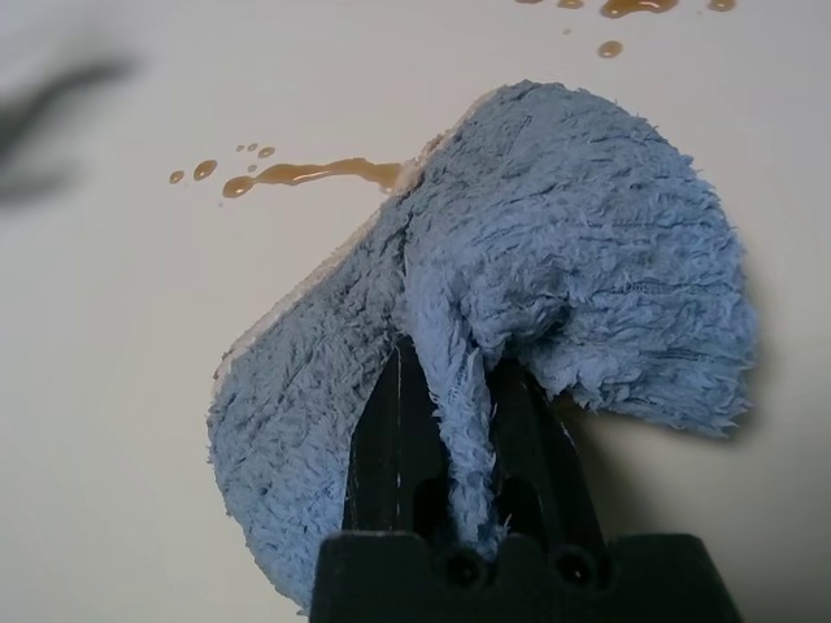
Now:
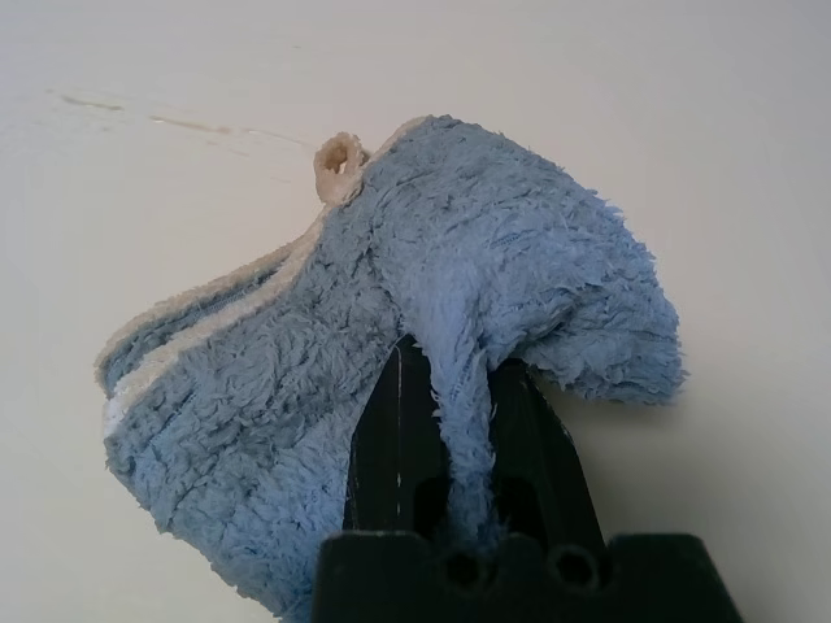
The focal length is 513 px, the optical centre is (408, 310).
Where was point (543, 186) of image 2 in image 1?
moved
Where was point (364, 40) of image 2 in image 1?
out of view
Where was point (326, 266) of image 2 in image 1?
moved
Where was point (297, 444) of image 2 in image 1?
moved
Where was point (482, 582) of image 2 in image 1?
on the gripper
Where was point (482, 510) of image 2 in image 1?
moved
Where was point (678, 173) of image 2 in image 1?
out of view
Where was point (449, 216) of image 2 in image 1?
moved
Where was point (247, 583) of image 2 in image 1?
moved
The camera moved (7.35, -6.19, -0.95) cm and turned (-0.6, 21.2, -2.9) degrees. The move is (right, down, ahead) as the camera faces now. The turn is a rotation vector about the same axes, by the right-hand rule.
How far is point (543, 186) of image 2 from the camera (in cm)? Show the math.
Match in image 1: it moved, so can't triangulate
Estimated depth ≈ 11.2 cm
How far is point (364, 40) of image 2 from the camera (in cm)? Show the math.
Match in image 1: out of view, so can't triangulate
Estimated depth ≈ 21.4 cm
